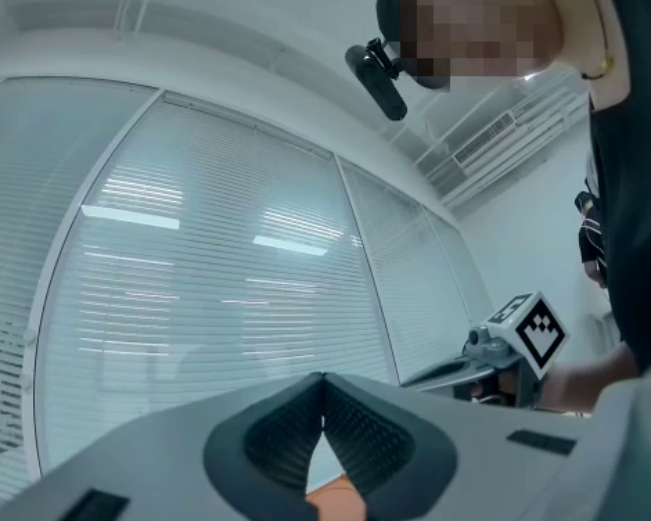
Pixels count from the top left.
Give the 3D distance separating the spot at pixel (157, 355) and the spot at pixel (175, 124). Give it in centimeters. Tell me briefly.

Straight-line distance, the spot at pixel (157, 355) to the spot at pixel (175, 124): 91.5cm.

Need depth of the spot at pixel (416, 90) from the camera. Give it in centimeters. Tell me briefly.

The z-distance from the camera to the spot at pixel (416, 90) is 180.3cm.

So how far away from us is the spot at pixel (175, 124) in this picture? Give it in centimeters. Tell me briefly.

The spot at pixel (175, 124) lies at roughly 69.3cm from the camera.

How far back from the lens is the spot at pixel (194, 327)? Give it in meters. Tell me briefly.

Looking through the camera, the spot at pixel (194, 327) is about 0.455m away.

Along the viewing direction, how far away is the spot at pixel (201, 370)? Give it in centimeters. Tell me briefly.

The spot at pixel (201, 370) sits 41.8cm from the camera.

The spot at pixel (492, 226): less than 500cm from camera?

yes

